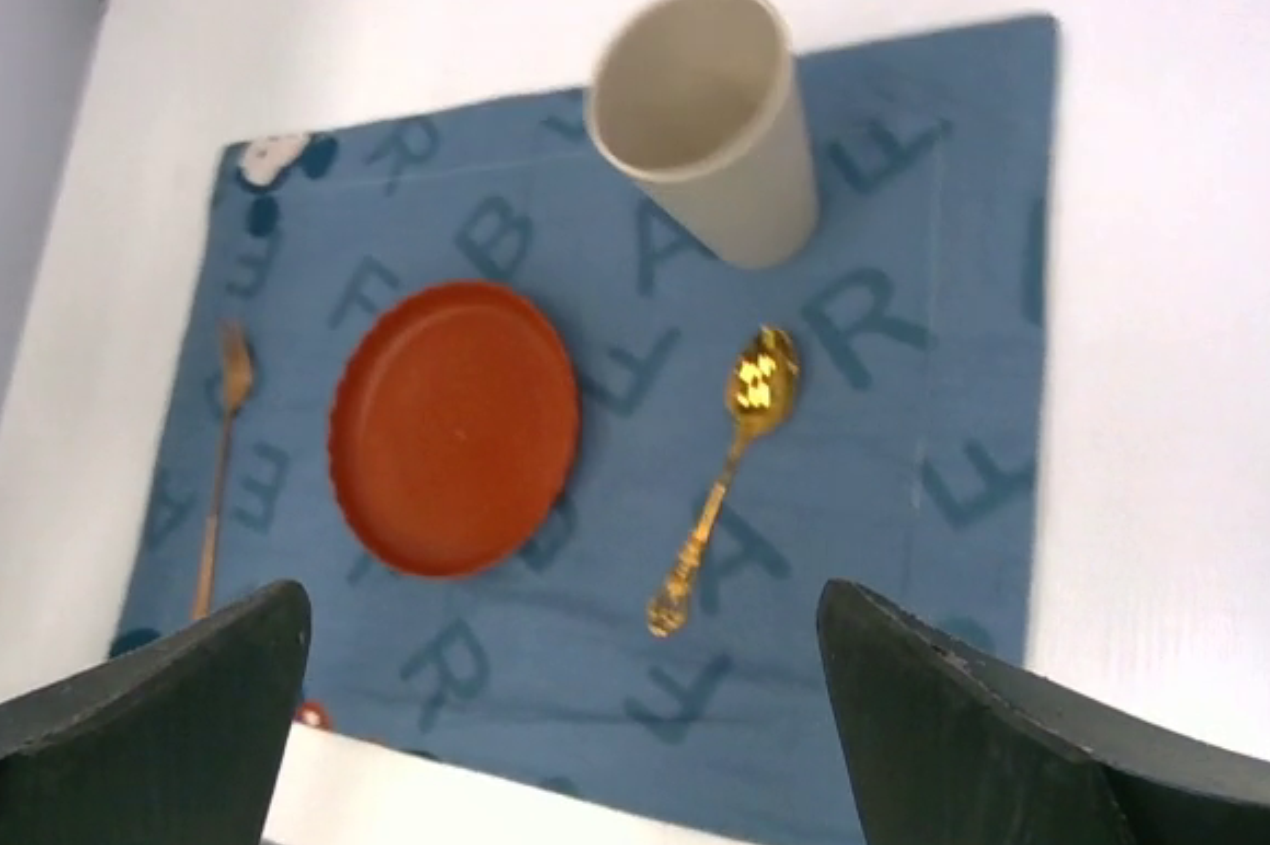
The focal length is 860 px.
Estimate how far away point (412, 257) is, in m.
0.563
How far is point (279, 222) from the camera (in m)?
0.628
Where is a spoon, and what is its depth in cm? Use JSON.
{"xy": [760, 395], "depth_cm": 42.4}
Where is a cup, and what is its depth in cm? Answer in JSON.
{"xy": [697, 114], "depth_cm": 40.8}
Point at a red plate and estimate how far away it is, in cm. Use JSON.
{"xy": [454, 417], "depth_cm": 51.7}
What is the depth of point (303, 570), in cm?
55.4
